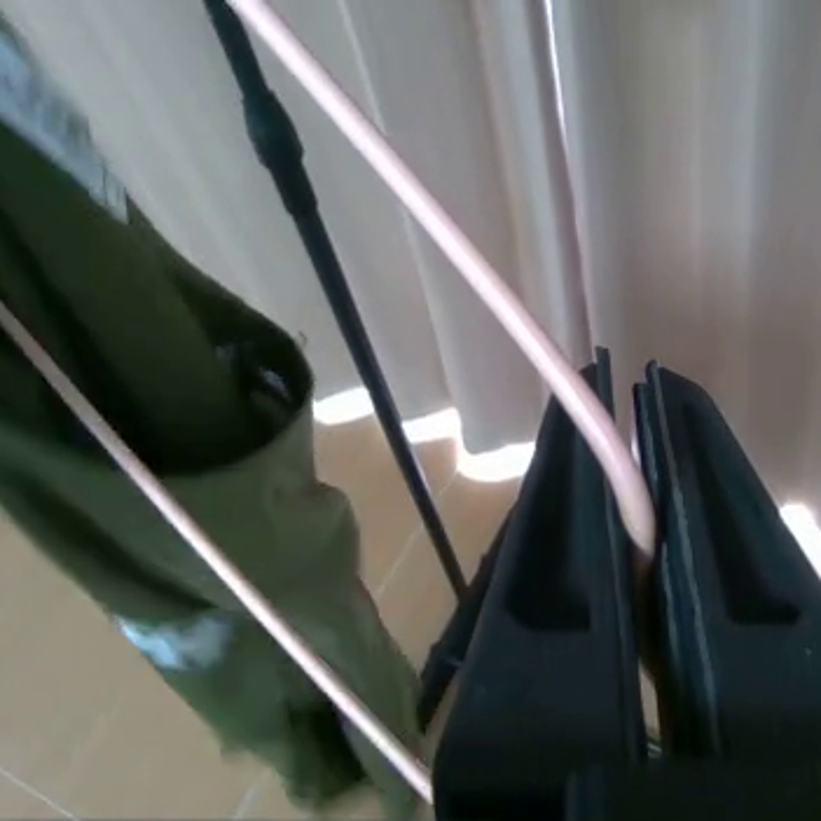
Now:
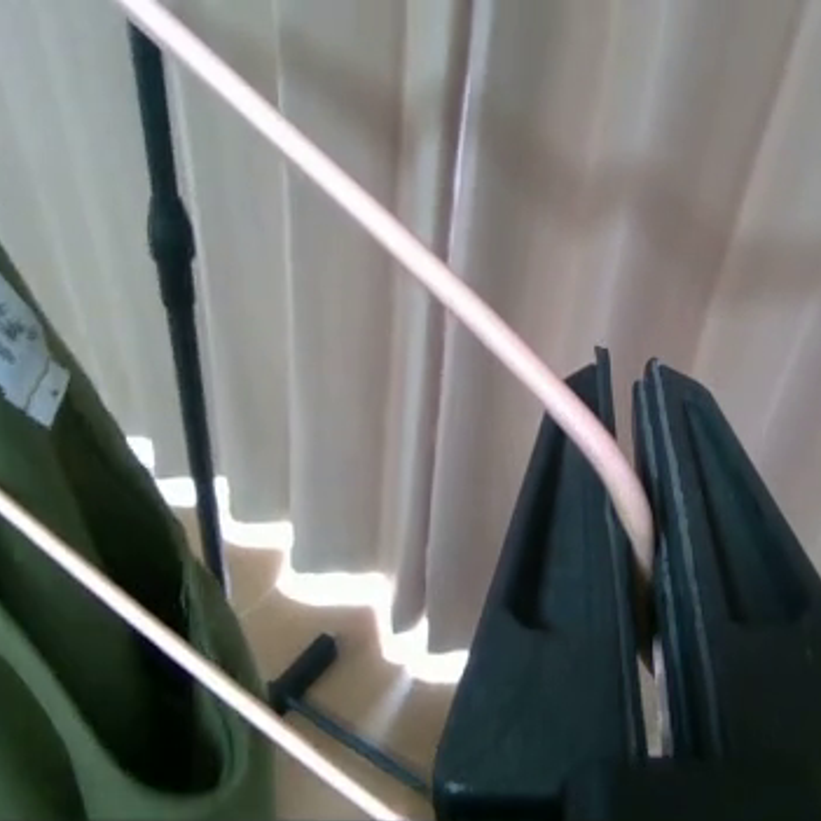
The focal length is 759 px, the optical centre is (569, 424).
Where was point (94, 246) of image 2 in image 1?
[196, 183]
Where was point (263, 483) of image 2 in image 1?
[419, 373]
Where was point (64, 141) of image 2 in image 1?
[133, 79]
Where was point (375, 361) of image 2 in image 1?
[503, 224]
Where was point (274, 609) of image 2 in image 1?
[462, 491]
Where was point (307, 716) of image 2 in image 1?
hidden
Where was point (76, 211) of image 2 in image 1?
[168, 151]
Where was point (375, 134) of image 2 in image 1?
out of view
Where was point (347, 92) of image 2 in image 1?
out of view
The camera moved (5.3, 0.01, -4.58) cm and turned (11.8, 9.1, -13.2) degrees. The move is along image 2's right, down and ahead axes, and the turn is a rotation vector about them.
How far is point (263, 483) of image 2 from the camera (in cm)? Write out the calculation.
In image 1: (419, 373)
Lens distortion: small
Corrected for the turn = (419, 373) rotated by (-11.8, -9.1, 13.2) degrees = (287, 481)
Disparity in x = 287 - 263 = 24 px
Pixels from centre = 287 - 569 = -282 px
Depth = (focal length * move right - pixels from centre * move ahead) / disparity = (759 * 5.3 - (-282) * (-4.58)) / 24 = (4022.7 - 1291.56) / 24 = 2731.14 / 24 = 113.8 cm
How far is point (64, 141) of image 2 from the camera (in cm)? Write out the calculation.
In image 1: (133, 79)
Lens distortion: too large to triangulate
Depth: about 83.0 cm
